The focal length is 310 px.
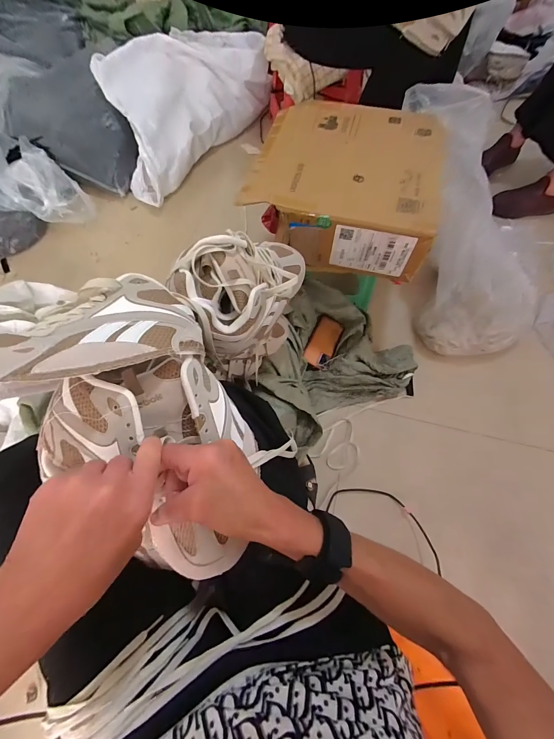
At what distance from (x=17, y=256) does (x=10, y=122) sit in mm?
460

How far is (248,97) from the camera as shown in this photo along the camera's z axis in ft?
3.85

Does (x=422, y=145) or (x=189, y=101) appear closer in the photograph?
(x=422, y=145)

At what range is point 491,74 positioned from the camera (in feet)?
4.46

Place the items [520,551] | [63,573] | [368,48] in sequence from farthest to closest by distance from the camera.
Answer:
[368,48], [520,551], [63,573]

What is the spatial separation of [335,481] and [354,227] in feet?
1.79

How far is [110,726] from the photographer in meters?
0.29

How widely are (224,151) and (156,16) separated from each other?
71.0cm

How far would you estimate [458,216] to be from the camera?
26.86 inches

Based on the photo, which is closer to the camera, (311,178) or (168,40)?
(311,178)

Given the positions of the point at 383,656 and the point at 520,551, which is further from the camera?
the point at 520,551

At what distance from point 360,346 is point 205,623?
0.65m

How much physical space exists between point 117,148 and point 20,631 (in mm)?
1354

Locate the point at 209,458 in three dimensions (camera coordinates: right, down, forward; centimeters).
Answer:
(-5.2, 7.0, 23.8)

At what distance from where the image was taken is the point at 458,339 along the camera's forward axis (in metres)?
0.83

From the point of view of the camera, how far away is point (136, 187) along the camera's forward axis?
42.20 inches

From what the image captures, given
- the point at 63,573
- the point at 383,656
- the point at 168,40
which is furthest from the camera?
the point at 168,40

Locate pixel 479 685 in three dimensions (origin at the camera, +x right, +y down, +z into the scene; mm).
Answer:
(145, 225, 219)

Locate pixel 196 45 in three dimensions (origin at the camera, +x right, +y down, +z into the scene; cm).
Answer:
(-27.9, -112.5, 106.5)

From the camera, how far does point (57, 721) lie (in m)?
0.28

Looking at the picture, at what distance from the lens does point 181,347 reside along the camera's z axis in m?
0.28

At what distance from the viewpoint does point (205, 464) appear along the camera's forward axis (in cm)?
23.6

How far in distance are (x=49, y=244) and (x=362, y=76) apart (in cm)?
124.0
